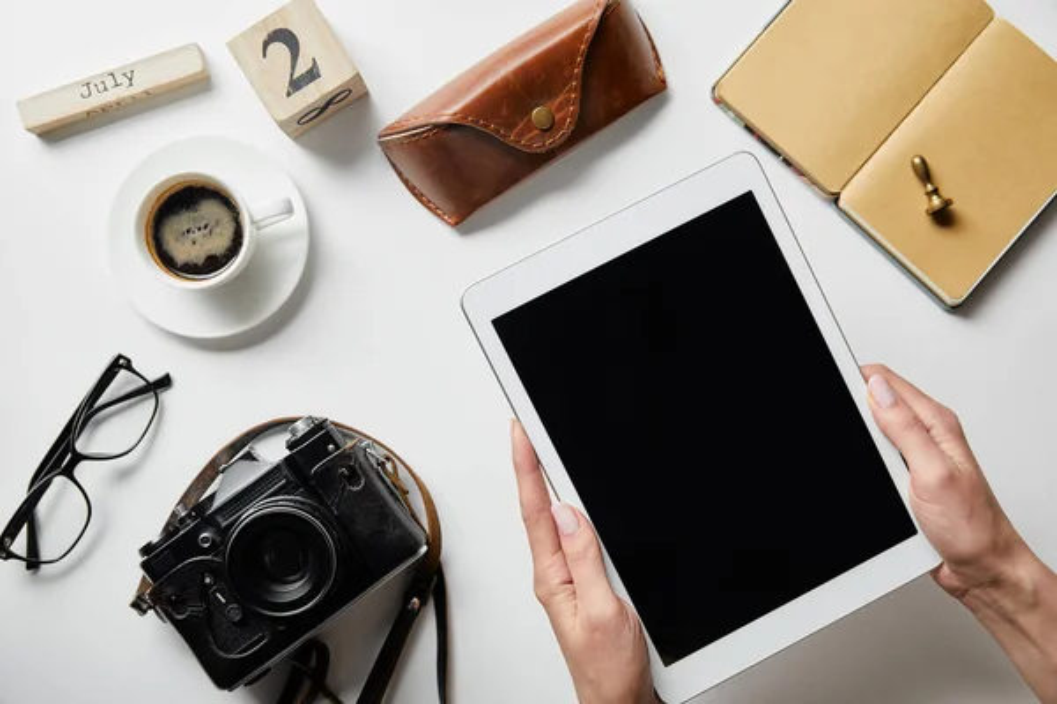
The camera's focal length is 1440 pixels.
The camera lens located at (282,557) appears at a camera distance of 79.4 cm.
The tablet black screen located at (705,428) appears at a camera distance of 71.4 cm.
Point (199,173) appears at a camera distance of 80.9 cm.
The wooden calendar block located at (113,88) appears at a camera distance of 83.8 cm.
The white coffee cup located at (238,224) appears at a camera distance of 81.3 cm.
